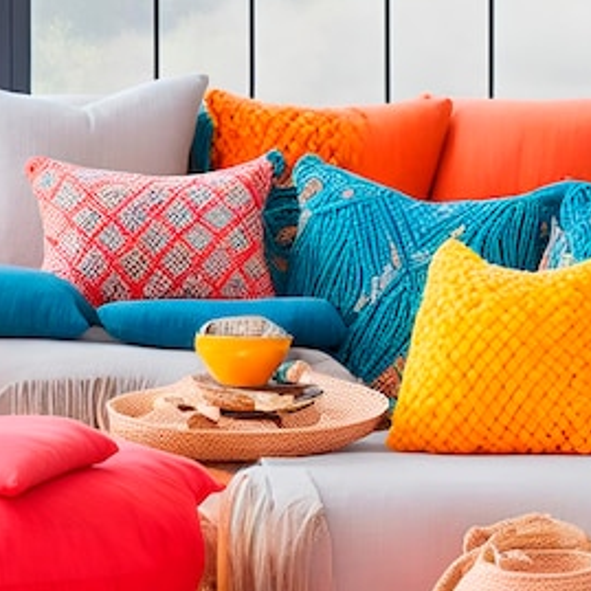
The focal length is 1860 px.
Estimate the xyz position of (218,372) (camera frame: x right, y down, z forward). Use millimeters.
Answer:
(-124, 124, 3010)

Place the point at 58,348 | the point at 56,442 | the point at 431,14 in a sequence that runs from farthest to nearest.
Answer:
1. the point at 431,14
2. the point at 58,348
3. the point at 56,442

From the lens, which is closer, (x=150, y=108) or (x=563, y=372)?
(x=563, y=372)

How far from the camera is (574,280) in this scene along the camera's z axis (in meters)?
3.03

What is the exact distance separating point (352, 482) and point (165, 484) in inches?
11.1

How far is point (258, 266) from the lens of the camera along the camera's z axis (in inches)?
139

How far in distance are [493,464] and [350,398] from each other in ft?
1.08

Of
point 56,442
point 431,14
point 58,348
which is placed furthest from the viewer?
point 431,14

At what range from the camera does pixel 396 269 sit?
11.3 feet

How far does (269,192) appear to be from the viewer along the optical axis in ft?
11.9

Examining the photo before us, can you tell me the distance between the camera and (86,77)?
4.39 metres

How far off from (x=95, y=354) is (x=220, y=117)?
0.78 m

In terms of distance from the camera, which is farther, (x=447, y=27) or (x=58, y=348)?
(x=447, y=27)

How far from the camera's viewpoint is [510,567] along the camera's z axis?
2.62 m

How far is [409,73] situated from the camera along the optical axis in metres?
4.36

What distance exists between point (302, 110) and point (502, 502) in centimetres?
130

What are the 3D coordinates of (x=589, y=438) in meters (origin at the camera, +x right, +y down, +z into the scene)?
(0.48, 0.23, 3.01)

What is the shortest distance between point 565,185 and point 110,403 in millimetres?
976

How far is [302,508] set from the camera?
9.08ft

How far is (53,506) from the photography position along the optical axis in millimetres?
2660

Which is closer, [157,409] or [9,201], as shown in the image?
[157,409]

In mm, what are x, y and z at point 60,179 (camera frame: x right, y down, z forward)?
(-454, -225, 3597)

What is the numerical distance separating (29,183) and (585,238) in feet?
3.75
